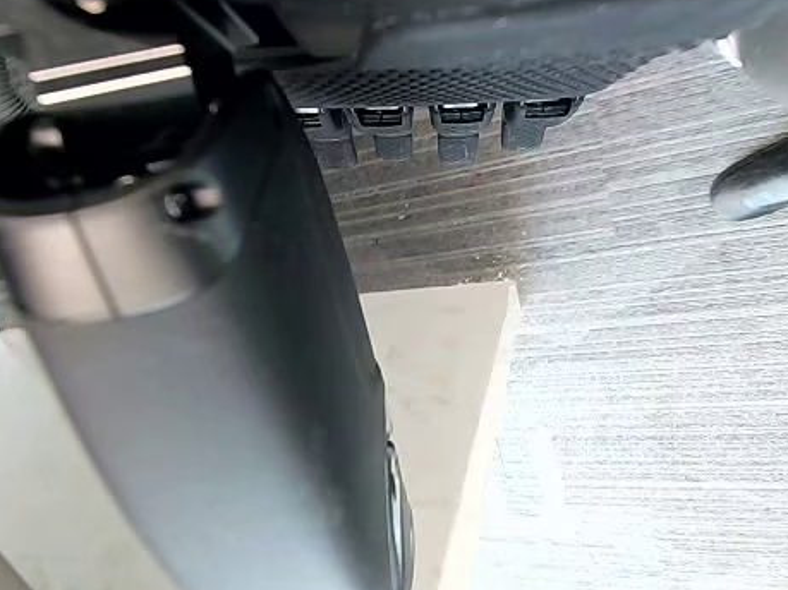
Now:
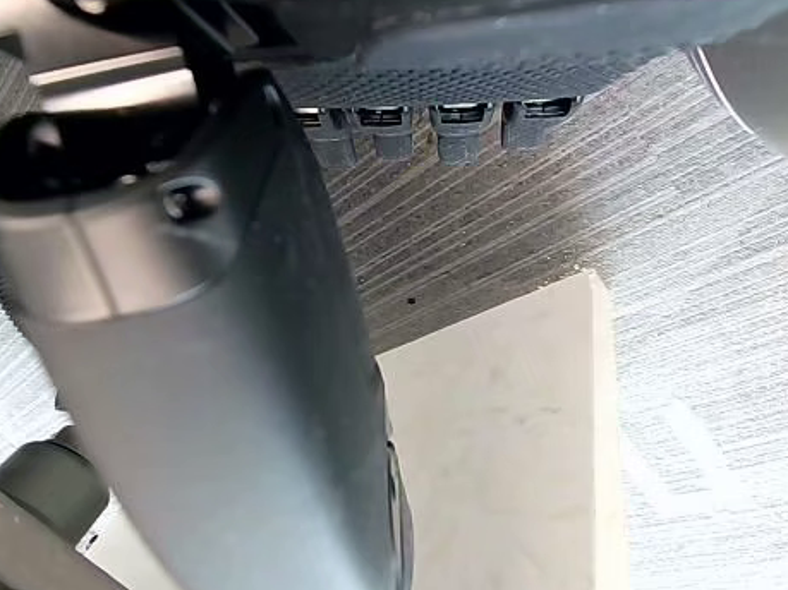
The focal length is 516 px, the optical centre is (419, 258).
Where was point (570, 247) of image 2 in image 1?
[501, 254]
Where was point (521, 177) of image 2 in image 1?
[480, 169]
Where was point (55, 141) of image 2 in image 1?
on the gripper
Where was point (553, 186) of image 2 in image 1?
[508, 188]
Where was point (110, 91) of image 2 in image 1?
moved
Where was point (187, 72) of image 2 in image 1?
on the gripper
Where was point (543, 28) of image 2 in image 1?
on the gripper
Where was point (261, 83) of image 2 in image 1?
on the gripper
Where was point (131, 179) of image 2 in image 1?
on the gripper
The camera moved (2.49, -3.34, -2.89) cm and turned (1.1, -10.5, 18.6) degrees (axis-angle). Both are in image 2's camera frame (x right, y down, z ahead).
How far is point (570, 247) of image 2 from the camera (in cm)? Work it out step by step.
Match in image 1: (501, 254)
Lens distortion: small
With the camera's turn undone = (501, 254) rotated by (-1.1, 10.5, -18.6) degrees = (596, 221)
Parallax in x = 596 - 570 = 26 px
Pixels from centre = 596 - 419 = 177 px
Depth = (focal length × move right - pixels from centre × move ahead) / parallax = (516 × 2.49 - 177 × (-2.89)) / 26 = (1284.84 - (-511.53)) / 26 = 1796.37 / 26 = 69.1 cm
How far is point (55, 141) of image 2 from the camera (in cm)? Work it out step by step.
Match in image 1: it moves with the camera, so can't triangulate
Depth ≈ 5.4 cm
